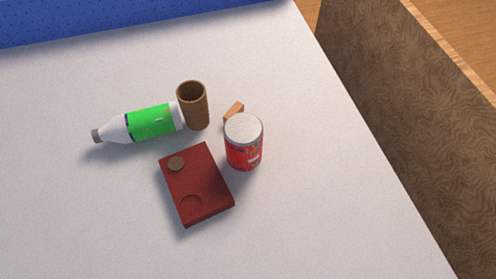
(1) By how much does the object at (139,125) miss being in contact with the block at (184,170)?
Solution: 5.1 cm
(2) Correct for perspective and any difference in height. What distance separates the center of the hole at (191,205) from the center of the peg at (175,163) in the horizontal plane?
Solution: 9.1 cm
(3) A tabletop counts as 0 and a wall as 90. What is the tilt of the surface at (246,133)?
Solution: 0 degrees
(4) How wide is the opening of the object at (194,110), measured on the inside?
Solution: 5.2 cm
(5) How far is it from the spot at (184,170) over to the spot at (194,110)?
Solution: 11.9 cm
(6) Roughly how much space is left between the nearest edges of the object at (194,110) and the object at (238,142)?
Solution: 7.2 cm
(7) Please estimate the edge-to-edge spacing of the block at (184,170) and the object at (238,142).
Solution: 2.5 cm
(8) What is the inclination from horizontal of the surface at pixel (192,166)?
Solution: 0 degrees
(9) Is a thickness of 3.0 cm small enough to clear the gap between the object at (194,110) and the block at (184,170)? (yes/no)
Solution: Yes
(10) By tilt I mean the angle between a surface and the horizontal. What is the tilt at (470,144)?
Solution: 90 degrees
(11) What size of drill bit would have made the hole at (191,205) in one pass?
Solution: 4.2 cm
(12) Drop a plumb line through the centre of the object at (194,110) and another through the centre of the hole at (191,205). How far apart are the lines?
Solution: 20.6 cm
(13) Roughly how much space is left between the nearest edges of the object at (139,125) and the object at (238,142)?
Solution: 10.4 cm
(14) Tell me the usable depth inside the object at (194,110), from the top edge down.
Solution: 9.7 cm
